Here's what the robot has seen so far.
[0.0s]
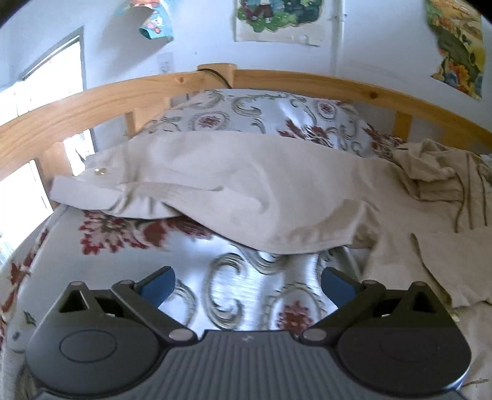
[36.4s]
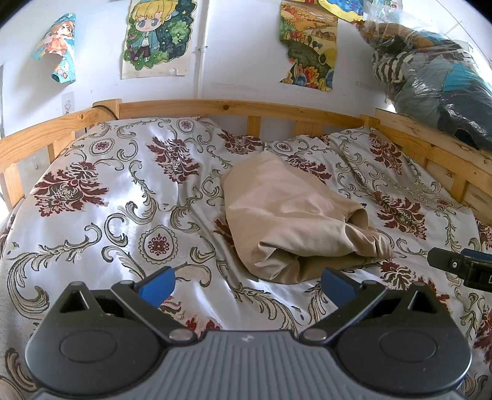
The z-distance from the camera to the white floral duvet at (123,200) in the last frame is 36.6 centimeters.
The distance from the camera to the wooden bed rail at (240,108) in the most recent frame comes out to 74.9 centimeters.
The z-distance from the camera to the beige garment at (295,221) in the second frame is 28.7 centimeters.
